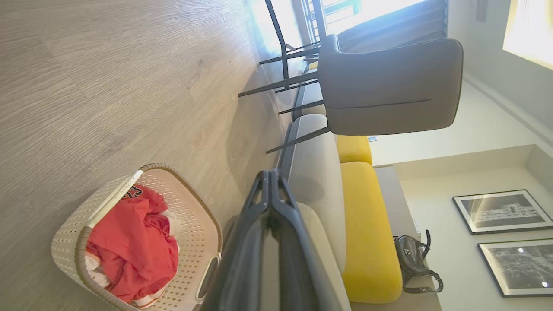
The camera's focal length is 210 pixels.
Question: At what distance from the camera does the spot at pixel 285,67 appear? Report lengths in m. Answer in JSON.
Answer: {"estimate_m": 1.7}

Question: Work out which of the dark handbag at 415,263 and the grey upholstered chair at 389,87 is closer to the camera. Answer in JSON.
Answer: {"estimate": "grey upholstered chair"}

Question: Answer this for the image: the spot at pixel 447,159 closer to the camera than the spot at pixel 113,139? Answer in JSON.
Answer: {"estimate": false}

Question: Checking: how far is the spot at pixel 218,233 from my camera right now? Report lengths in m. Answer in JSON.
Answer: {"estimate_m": 0.5}

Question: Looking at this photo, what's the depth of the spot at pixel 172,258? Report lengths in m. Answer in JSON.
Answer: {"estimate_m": 0.5}

